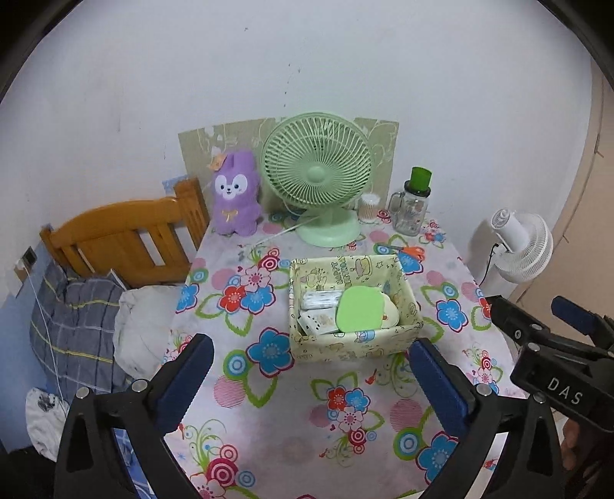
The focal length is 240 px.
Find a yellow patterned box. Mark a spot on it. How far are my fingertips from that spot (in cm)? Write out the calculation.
Where the fingertips would meet: pixel (309, 329), depth ≈ 13.1 cm
Yellow patterned box: pixel (345, 347), depth ≈ 32.4 cm
Ahead = object depth - fingertip depth = 32.4 - 13.1 = 19.3 cm
Right of the fingertips ≈ 5.2 cm
Down from the fingertips ≈ 8.0 cm
Distance = √(ahead² + right² + down²) = √(19.3² + 5.2² + 8.0²) = 21.5 cm
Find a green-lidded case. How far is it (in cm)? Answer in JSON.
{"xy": [361, 309], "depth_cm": 36.6}
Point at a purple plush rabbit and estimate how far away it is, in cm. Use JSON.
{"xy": [234, 194], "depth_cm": 54.8}
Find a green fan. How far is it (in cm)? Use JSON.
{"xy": [317, 169], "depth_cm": 39.2}
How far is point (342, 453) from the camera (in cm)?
26.6
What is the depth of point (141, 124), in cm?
43.5
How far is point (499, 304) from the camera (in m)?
0.117
